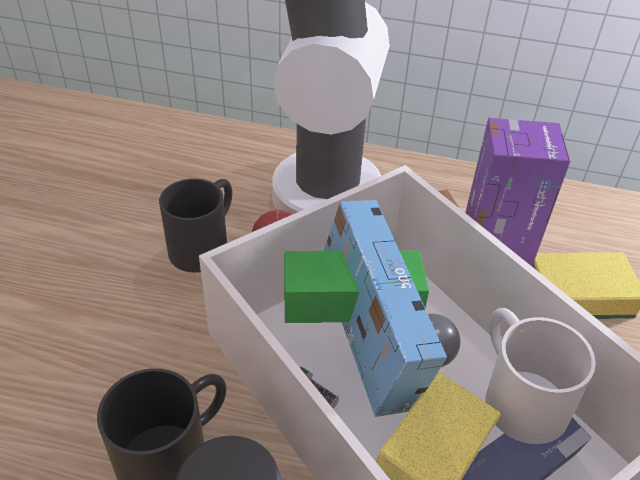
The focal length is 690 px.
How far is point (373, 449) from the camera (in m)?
0.648
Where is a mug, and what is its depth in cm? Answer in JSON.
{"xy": [154, 422], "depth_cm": 65.0}
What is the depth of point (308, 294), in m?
0.621
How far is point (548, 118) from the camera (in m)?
1.102
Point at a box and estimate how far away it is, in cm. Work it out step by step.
Pixel: (518, 182)
Endpoints: (474, 177), (556, 197)
Span in the image = sqrt((556 - 474)^2 + (197 - 177)^2) = 84 px
True span: about 9.0 cm
Depth = focal length * true span / span in the image = 690 * 9.0 / 84 = 73.9 cm
